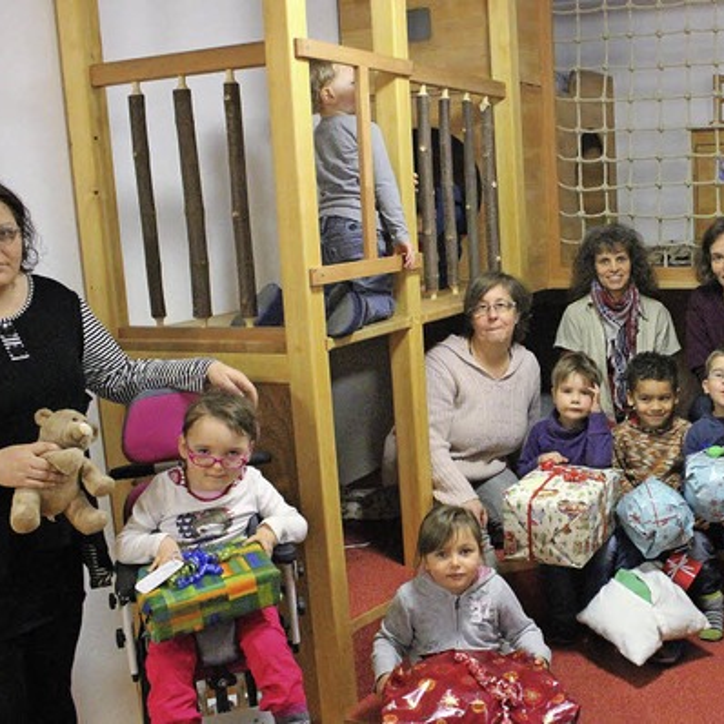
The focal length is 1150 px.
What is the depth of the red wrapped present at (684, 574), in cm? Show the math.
Edges: (666, 559), (697, 579)
True size ≈ 11.1 cm
Size in the image = sqrt((697 - 666)^2 + (579 - 559)^2) = 37 px
Distance from the camera = focal length * true size / size in the image = 1150 * 11.1 / 37 = 345.0 cm
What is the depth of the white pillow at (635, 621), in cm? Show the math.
Edges: (619, 570), (692, 636)
True size ≈ 28.1 cm
Size in the image = sqrt((692 - 619)^2 + (636 - 570)^2) = 98 px
Distance from the camera = focal length * true size / size in the image = 1150 * 28.1 / 98 = 329.7 cm
